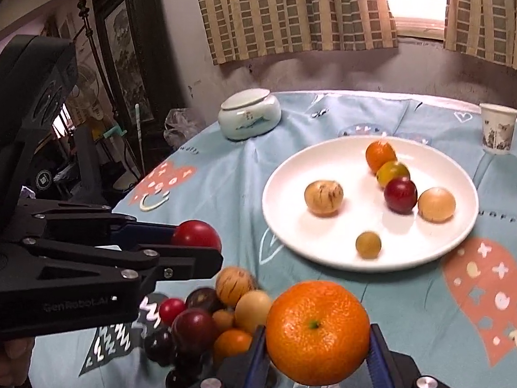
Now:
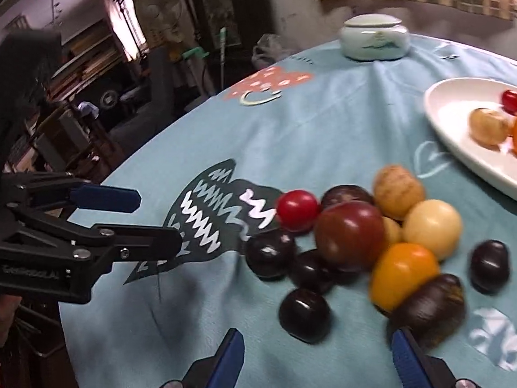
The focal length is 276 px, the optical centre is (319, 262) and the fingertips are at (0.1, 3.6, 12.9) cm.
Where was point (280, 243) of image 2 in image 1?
[162, 339]
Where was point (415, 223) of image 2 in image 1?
[239, 313]
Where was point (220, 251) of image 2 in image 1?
[131, 348]
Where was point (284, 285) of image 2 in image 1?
[169, 367]
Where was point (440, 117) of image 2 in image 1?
[280, 200]
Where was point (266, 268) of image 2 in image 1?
[157, 357]
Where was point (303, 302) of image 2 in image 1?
[175, 378]
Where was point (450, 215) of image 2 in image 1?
[261, 303]
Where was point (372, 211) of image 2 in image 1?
[203, 314]
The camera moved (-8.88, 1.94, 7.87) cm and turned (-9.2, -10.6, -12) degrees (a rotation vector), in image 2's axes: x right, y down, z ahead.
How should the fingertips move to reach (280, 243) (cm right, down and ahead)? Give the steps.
In image 1: (162, 339)
Lens distortion: too large to triangulate
Depth by eye: about 17.6 cm
Right of the camera = (x - centre x) * depth / focal length = (280 - 319) * 17.6 / 276 = -2.5 cm
Down from the camera = (y - centre y) * depth / focal length = (243 - 262) * 17.6 / 276 = -1.2 cm
Offset = (right, down, depth) - fingertips = (-2.5, -1.2, 17.6) - (0.1, 3.6, 12.9) = (-2.6, -4.8, 4.7) cm
Between the fingers? no
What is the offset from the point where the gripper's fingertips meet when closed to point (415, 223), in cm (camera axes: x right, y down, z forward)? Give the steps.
In image 1: (239, 313)
Lens distortion: too large to triangulate
Depth by eye: about 16.1 cm
Right of the camera: about 5.9 cm
Down from the camera: about -2.4 cm
Offset = (right, down, depth) - fingertips = (5.9, -2.4, 16.1) - (0.1, 3.6, 12.9) = (5.8, -6.0, 3.2) cm
Between the fingers? no
